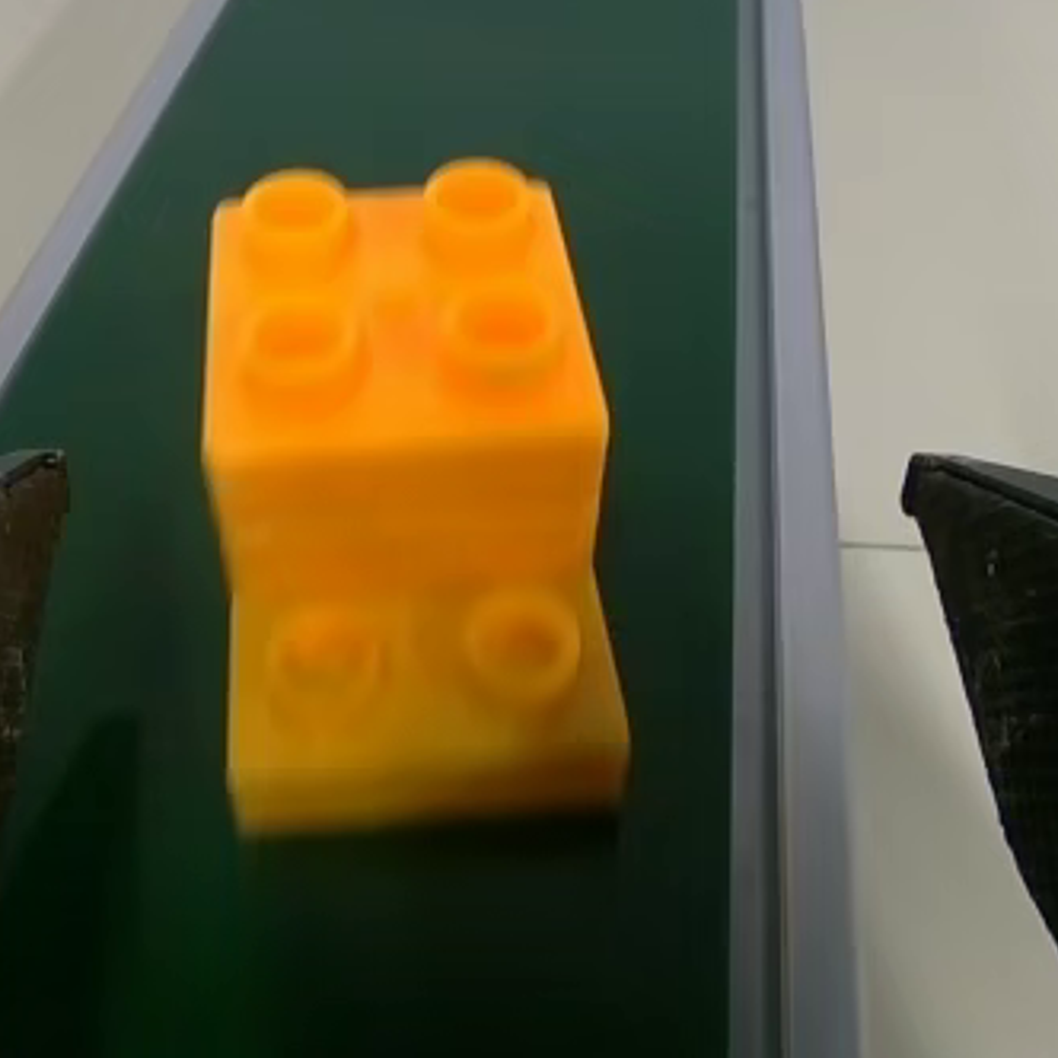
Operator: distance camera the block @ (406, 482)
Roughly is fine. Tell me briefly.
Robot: The estimated depth of the block @ (406, 482) from the camera is 0.09 m.
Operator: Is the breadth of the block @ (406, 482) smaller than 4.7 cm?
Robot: yes
